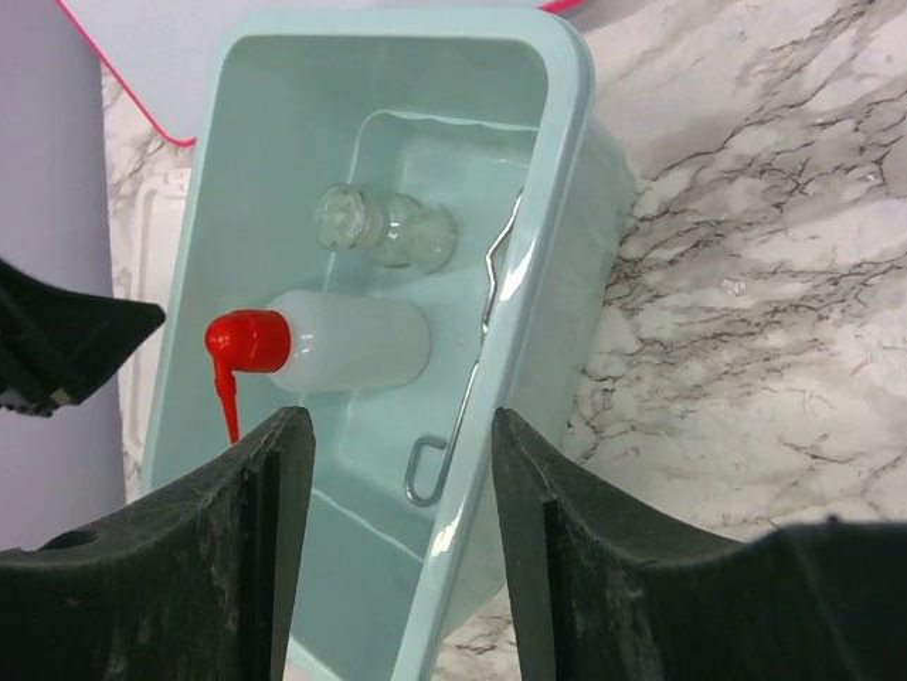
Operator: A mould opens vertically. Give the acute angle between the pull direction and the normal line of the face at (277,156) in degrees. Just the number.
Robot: 89
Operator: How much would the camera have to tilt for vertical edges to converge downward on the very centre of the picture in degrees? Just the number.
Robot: 33
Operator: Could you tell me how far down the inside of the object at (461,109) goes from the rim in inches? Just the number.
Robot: 5.7
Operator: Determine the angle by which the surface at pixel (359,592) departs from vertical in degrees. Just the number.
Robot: 2
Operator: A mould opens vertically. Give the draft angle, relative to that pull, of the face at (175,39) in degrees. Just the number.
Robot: 45
